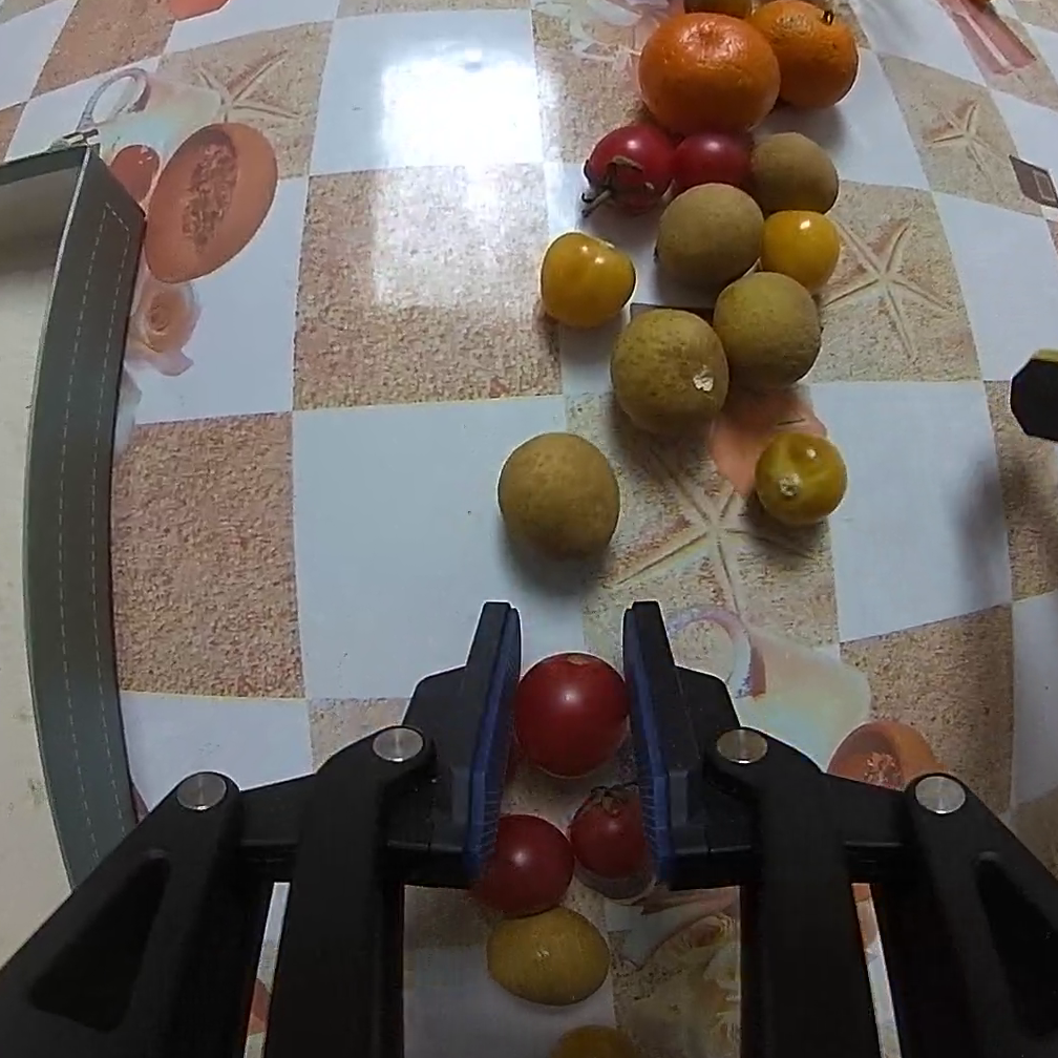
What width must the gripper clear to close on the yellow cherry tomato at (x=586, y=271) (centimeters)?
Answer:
2.0cm
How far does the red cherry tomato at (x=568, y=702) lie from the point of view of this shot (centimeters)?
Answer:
11.7cm
